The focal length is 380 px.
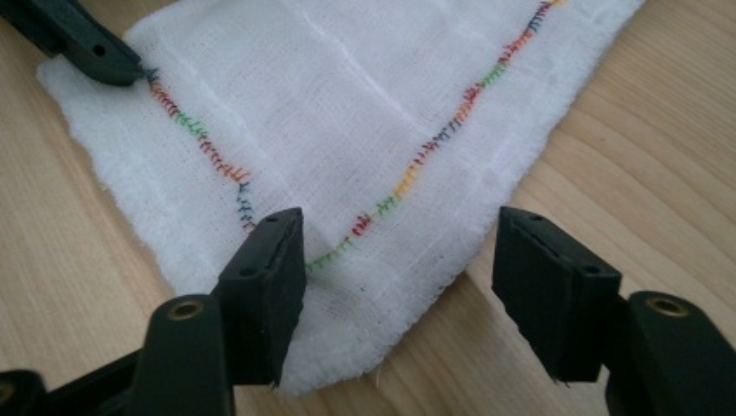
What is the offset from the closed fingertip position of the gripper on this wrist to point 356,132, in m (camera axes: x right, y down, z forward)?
(-0.012, -0.029, 0.000)

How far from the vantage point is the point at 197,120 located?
11.1 centimetres

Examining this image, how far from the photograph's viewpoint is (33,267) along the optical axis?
0.108 meters

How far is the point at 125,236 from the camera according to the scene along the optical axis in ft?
0.359

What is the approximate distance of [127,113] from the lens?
0.117 m

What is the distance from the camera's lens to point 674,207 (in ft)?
0.424

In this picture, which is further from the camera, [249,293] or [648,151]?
[648,151]

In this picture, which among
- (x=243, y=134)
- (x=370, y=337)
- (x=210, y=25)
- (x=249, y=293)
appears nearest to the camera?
(x=249, y=293)

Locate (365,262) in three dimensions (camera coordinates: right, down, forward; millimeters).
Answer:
(0, 14, 94)

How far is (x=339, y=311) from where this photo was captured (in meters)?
0.090

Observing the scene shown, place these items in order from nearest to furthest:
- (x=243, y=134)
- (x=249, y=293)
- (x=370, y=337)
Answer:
(x=249, y=293) → (x=370, y=337) → (x=243, y=134)

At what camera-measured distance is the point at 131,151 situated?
4.13 inches

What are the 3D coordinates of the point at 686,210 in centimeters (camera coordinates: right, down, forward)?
(11.0, 0.1, 12.9)

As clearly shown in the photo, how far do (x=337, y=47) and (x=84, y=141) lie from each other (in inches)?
3.58

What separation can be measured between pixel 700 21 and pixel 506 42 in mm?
104

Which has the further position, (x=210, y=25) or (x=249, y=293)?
(x=210, y=25)

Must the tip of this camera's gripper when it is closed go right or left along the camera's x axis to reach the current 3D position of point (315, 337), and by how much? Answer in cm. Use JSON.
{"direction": "left", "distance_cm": 2.1}

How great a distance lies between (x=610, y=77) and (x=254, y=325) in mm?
166

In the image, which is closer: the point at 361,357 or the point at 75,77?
the point at 361,357

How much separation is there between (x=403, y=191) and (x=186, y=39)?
9.3 cm

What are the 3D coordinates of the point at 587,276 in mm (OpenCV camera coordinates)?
(37, 12, 64)

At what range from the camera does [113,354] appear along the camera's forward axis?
3.92 inches

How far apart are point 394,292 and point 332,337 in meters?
0.018

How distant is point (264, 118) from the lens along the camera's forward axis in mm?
114

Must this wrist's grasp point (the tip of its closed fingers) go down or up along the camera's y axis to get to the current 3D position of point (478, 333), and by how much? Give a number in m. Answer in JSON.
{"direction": "down", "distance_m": 0.030}

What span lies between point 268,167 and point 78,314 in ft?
0.217

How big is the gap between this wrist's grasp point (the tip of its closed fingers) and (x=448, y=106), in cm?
4.6
